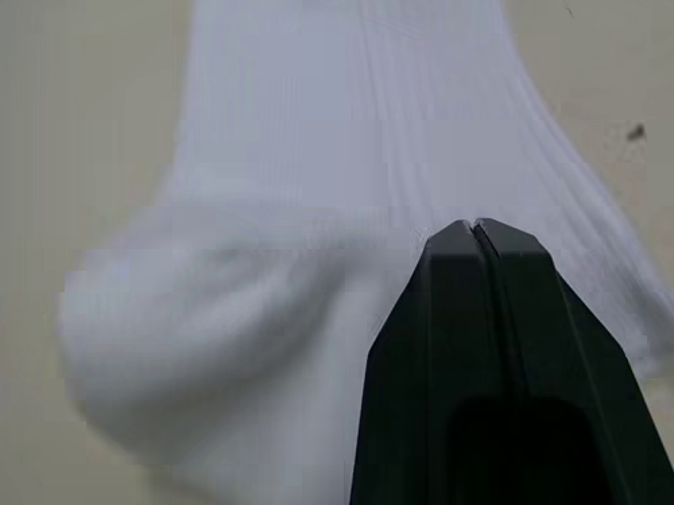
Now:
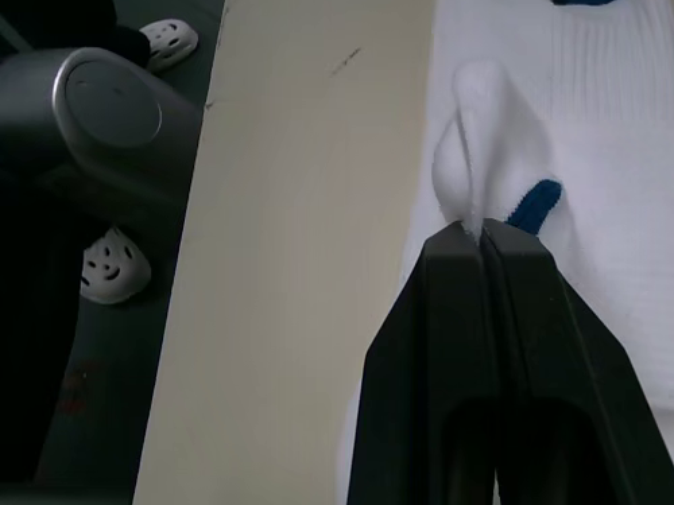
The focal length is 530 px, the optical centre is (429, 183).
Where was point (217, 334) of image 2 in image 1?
out of view
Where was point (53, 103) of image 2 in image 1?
out of view
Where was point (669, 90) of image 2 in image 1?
out of view
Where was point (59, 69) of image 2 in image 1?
out of view
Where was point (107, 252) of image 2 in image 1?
out of view
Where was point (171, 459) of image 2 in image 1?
out of view
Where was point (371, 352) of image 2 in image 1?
on the gripper
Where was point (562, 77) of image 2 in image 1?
out of view
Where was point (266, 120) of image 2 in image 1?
out of view
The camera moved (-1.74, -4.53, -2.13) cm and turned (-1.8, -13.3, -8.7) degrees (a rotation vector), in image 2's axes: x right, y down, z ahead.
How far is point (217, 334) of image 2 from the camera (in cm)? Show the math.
In image 1: out of view, so can't triangulate
Depth by eye ≈ 13.1 cm
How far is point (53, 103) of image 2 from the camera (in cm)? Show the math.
In image 1: out of view, so can't triangulate
Depth by eye ≈ 26.9 cm
